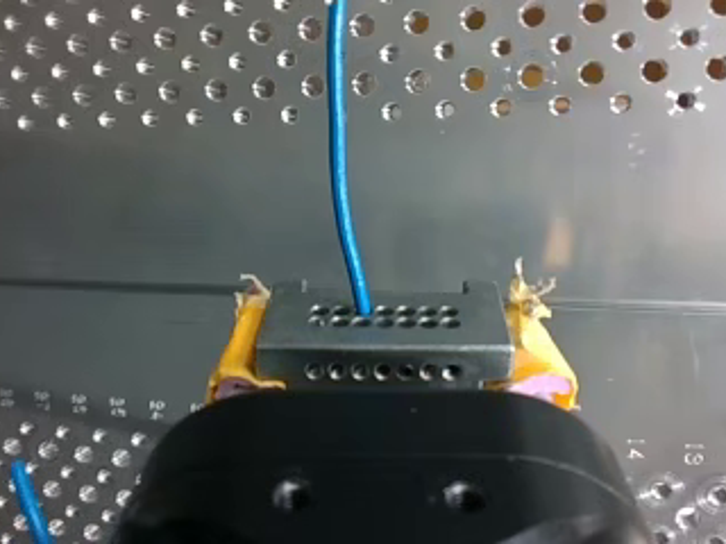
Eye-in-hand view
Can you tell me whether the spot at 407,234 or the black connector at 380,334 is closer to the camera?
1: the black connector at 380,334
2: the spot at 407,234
1: the black connector at 380,334
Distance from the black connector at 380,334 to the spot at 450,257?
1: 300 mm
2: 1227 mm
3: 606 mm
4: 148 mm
4: 148 mm
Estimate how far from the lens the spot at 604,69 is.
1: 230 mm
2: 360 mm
1: 230 mm
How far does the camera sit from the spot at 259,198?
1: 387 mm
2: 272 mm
2: 272 mm
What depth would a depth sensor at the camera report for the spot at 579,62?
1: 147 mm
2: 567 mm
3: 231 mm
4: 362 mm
3: 231 mm
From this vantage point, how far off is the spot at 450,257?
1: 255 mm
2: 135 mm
1: 255 mm
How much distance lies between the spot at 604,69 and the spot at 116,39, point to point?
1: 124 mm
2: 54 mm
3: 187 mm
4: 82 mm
3: 187 mm
